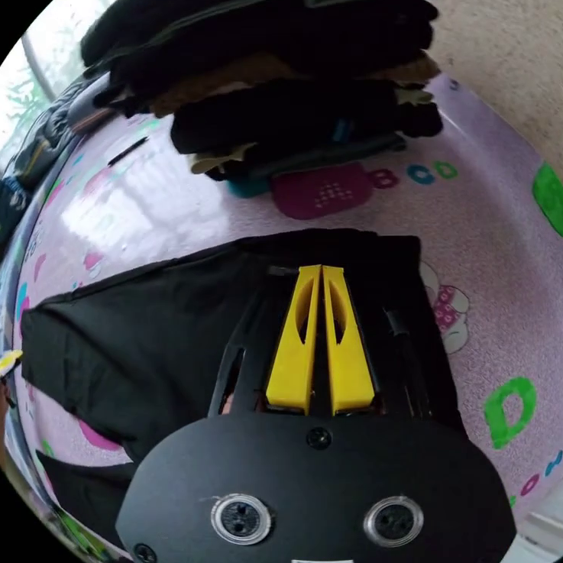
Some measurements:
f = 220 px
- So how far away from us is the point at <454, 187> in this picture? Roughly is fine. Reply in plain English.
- That's 21 cm.
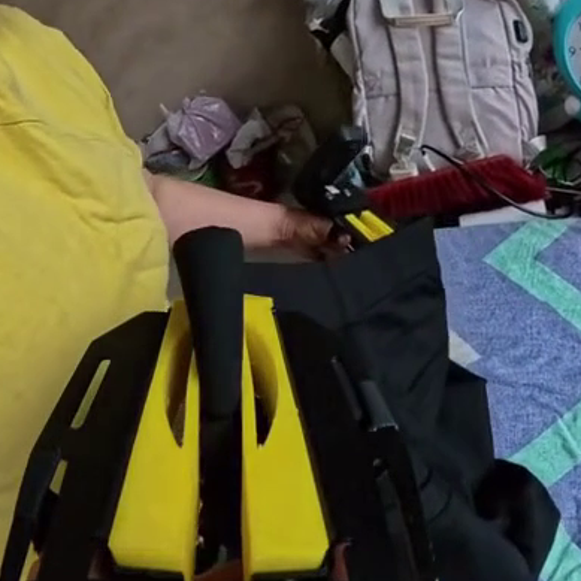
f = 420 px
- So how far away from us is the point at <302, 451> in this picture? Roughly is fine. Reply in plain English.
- That's 8 cm.
